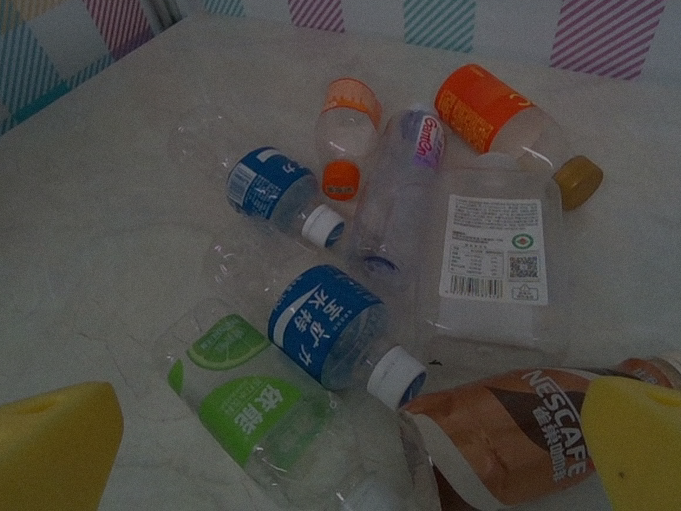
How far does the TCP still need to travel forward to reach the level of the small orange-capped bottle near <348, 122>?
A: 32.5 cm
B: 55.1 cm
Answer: A
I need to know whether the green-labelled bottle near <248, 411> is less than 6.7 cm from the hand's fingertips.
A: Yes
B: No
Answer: B
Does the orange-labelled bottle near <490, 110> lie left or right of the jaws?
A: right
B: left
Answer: A
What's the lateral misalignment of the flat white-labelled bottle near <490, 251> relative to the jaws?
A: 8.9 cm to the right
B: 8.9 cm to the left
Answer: A
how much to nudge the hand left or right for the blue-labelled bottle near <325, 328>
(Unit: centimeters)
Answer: 1.2 cm to the left
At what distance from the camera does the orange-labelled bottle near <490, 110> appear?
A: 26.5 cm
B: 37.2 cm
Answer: B
